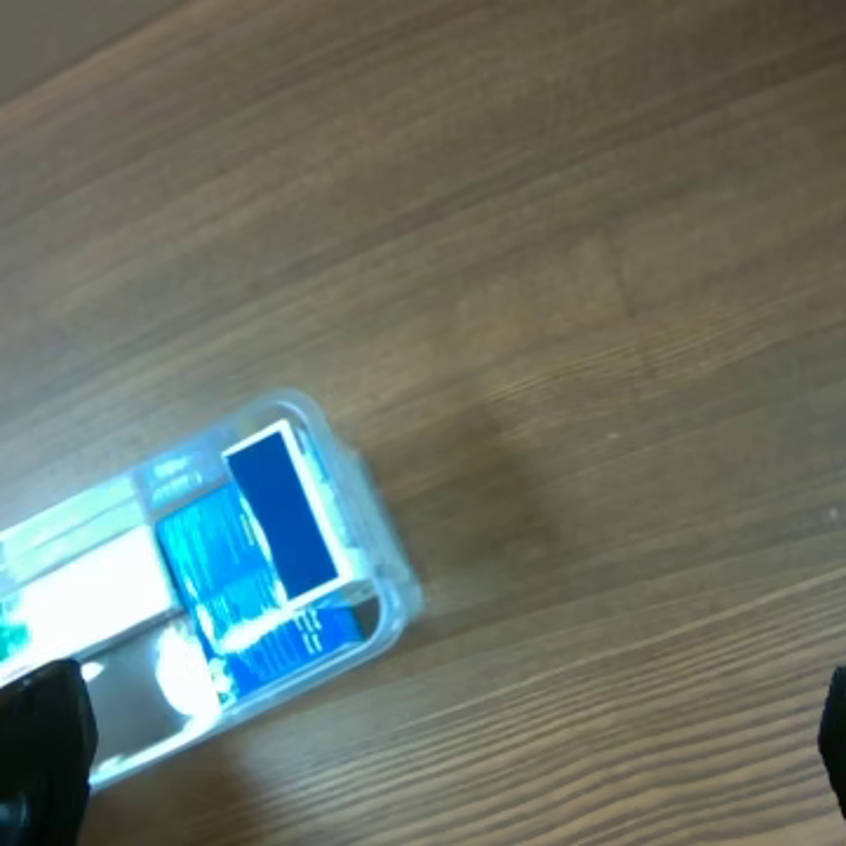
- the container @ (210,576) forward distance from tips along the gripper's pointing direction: 271 mm.
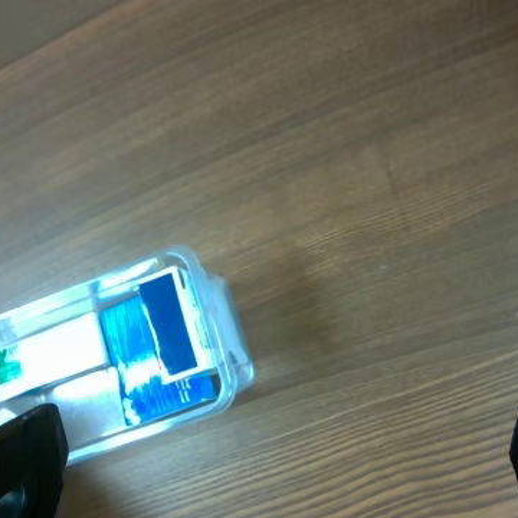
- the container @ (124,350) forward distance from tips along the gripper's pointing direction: 275 mm.
